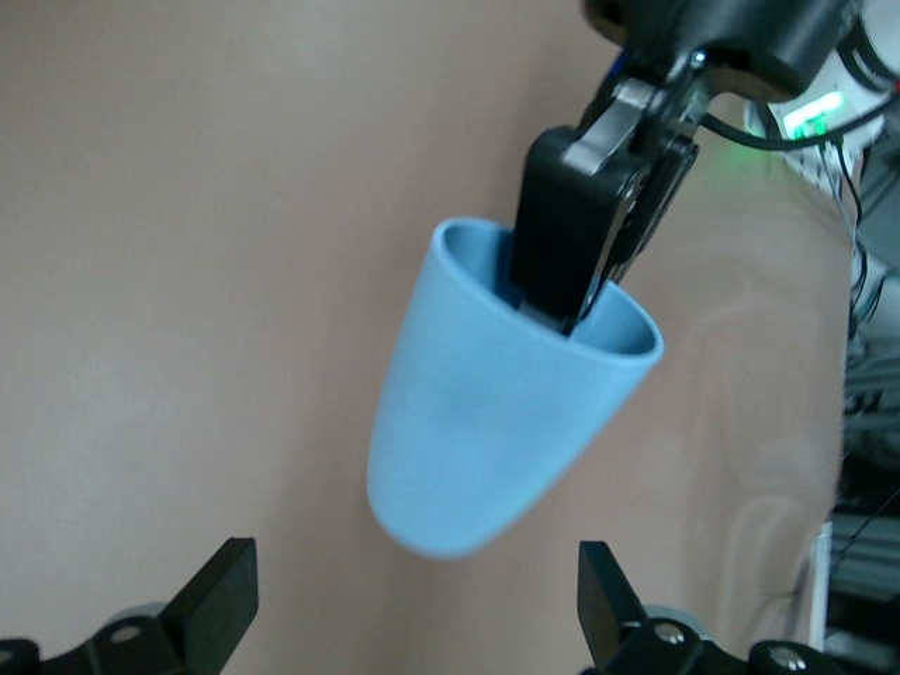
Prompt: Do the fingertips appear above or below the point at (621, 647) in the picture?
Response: Above

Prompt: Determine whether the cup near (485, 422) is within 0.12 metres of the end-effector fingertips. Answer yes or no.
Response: Yes

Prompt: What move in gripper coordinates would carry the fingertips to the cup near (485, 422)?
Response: Right by 0.024 metres, up by 0.021 metres, forward by 0.076 metres

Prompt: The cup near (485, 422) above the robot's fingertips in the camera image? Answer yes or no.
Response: Yes

